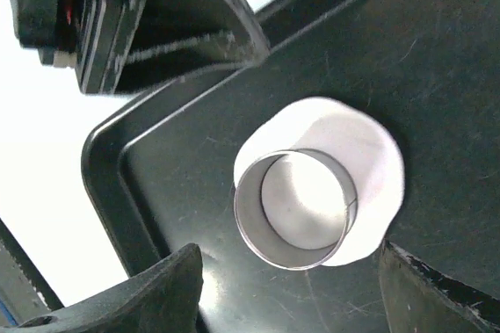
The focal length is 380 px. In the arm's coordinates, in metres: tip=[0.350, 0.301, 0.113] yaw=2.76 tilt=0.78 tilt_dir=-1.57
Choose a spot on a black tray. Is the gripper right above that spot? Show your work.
Black tray: at (492, 80)
Going straight down, the gripper lands at: (342, 211)
Gap right in the image ≈ 0.077 m
Gap up in the image ≈ 0.074 m
Image right, in the arm's axes = (cos(yaw), sin(yaw)) = (cos(2.76), sin(2.76)) = (-0.928, 0.372)
Image up, in the arm's axes = (-sin(yaw), cos(yaw)) = (-0.372, -0.928)
Move = gap right × image right + gap up × image up = 0.077 × (-0.928, 0.372) + 0.074 × (-0.372, -0.928) = (-0.099, -0.040) m
New position = tip + move = (0.350, 0.301) + (-0.099, -0.040) = (0.251, 0.261) m
Length of the move = √((-0.099)² + (-0.040)²) = 0.107 m
Lined up (within 0.02 m)? 0.107 ≥ 0.02, so no
